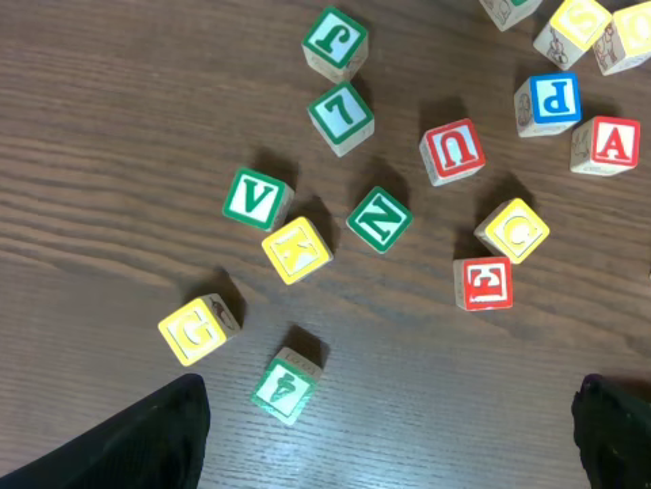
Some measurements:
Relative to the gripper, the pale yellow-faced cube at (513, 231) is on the right.
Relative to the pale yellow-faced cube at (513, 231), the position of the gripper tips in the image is lower.
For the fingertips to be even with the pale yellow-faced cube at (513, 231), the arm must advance 0.170 metres.
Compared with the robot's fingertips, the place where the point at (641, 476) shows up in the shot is lower.
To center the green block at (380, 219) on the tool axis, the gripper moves 0.004 metres to the left and 0.029 metres down.
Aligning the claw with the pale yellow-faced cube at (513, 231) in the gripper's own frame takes 0.075 metres to the right and 0.037 metres down.
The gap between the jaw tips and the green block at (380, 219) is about 0.172 metres.
